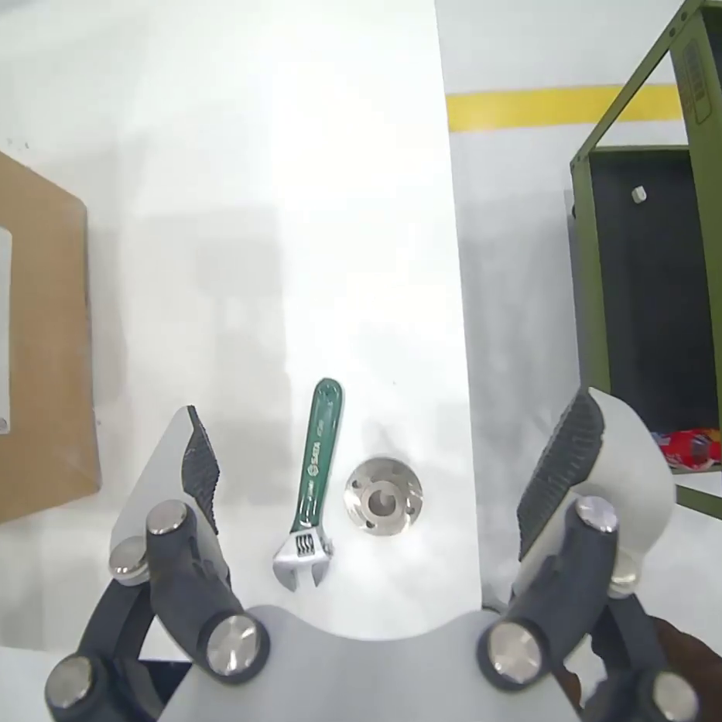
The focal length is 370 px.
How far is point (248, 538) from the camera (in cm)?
28.3
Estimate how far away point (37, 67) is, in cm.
29.1
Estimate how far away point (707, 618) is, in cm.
82.9
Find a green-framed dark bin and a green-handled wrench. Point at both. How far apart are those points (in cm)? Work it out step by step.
Green-framed dark bin: at (676, 311), depth: about 71.4 cm
Green-handled wrench: at (311, 480), depth: about 27.3 cm
Offset across the image: about 68.5 cm
Depth offset = 71.4 - 27.3 = 44.1 cm
Distance = sqrt(offset across the image^2 + depth offset^2) = sqrt(68.5^2 + 44.1^2) = 81.5 cm
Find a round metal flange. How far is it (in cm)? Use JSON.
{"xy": [384, 497], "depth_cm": 25.7}
